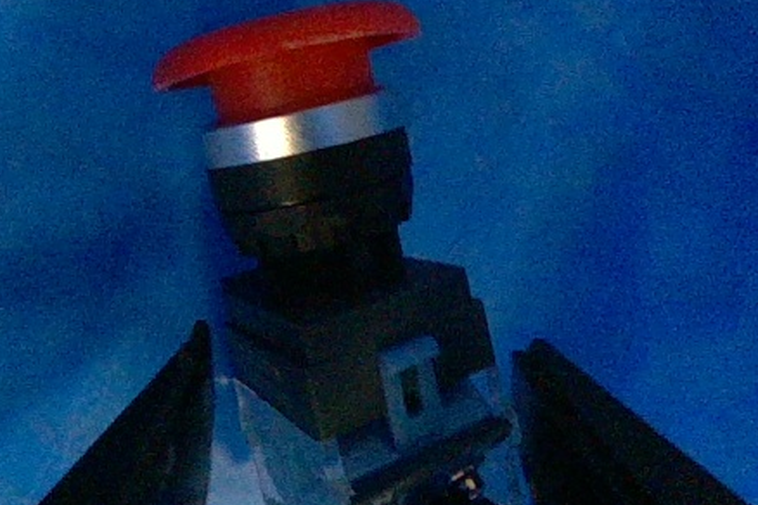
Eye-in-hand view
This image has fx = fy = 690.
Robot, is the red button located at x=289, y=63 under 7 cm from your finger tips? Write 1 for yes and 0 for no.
1

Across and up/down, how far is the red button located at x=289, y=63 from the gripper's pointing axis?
1.0 cm left; 4.1 cm up

